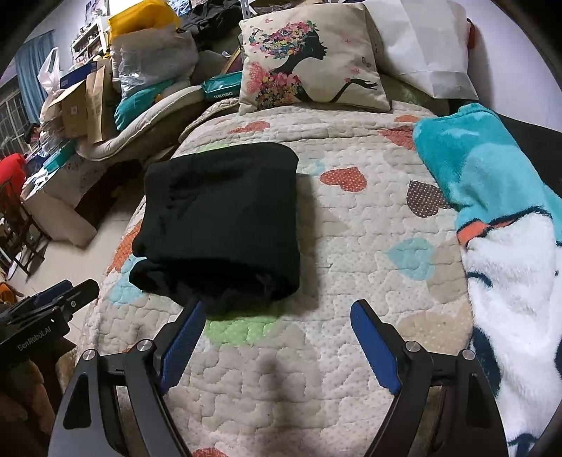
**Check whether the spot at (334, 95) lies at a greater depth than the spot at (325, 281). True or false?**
True

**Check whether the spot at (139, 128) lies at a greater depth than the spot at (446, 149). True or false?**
True

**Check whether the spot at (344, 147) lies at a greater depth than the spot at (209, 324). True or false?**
True

